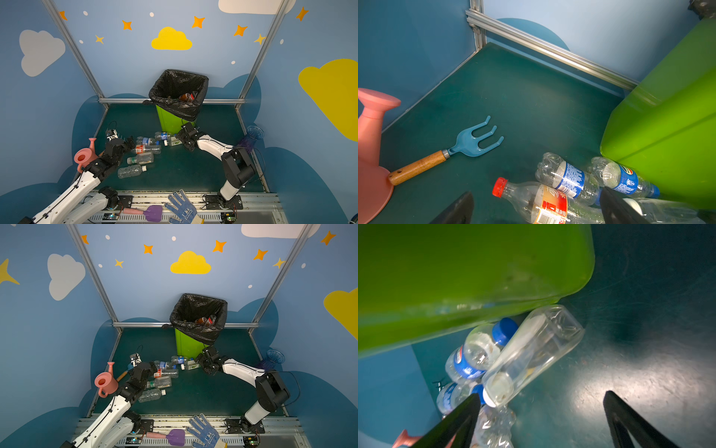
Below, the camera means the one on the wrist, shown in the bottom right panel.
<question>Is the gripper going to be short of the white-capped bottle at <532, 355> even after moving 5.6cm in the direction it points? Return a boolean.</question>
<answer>False</answer>
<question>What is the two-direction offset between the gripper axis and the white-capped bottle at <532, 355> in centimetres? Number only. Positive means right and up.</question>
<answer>[-0.3, 1.6]</answer>
